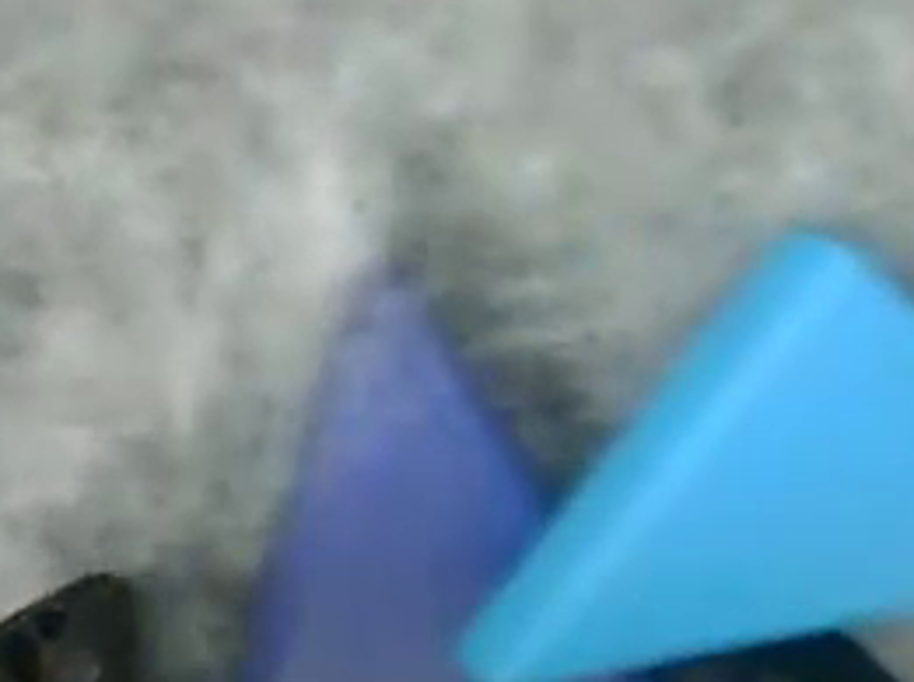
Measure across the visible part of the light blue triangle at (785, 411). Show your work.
Physical size ~ 2.4 cm
Opposite edges: (758, 263), (827, 631)
Size in the image = sqrt((827 - 758)**2 + (631 - 263)**2) = 374 px
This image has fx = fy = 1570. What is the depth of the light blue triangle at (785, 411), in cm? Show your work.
Depth = focal length * physical size / size in the image = 1570 * 2.4 / 374 = 10.1 cm
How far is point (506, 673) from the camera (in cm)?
10.4
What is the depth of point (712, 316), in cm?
10.1
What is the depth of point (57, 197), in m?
0.101
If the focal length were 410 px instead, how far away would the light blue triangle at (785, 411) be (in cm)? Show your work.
Depth = focal length * physical size / size in the image = 410 * 2.4 / 374 = 2.6 cm
